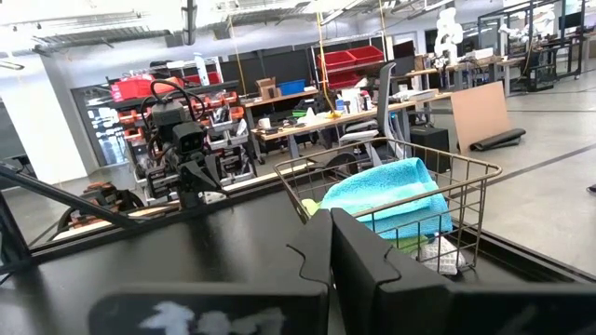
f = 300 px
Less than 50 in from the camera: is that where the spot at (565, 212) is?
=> No.
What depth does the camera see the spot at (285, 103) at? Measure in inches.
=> 156.8
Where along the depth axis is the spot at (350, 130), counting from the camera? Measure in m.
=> 2.273
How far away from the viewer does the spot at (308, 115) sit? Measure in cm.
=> 251.7
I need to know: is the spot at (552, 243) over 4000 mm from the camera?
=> No.
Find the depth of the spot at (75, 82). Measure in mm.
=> 4592
